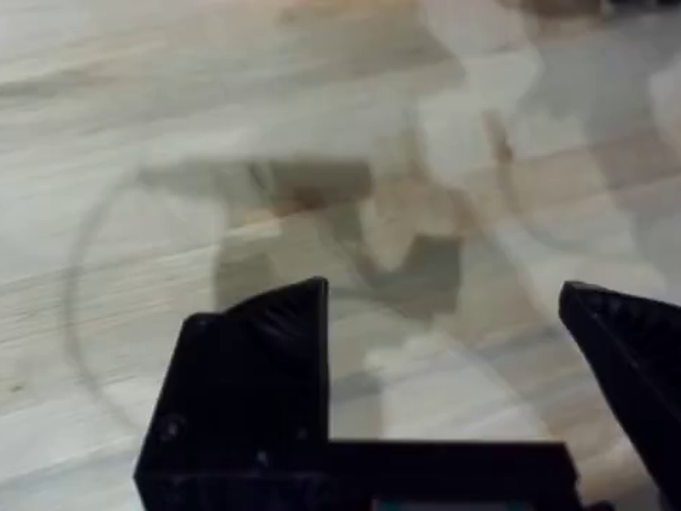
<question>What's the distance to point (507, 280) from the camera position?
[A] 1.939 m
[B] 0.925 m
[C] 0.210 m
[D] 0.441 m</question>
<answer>D</answer>
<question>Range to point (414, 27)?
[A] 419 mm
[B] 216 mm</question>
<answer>A</answer>
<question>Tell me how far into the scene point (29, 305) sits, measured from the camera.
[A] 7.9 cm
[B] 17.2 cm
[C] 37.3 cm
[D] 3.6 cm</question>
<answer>C</answer>
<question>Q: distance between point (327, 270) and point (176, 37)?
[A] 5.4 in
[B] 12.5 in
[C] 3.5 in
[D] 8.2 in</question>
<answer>D</answer>
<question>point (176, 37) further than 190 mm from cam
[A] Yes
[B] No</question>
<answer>A</answer>
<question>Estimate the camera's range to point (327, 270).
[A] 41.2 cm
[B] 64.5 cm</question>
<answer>A</answer>
